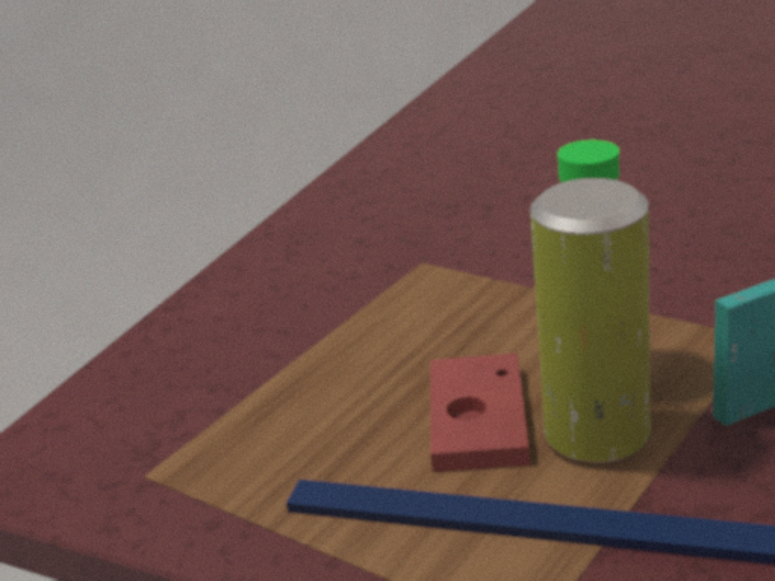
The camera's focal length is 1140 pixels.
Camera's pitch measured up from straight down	62°
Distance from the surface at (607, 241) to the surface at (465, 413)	15.0 centimeters
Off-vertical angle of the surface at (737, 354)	0°
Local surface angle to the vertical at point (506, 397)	90°
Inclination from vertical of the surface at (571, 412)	0°
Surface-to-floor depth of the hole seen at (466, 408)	0.9 centimeters
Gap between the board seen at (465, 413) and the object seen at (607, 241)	0.9 centimeters
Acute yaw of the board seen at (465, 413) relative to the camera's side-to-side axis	88°
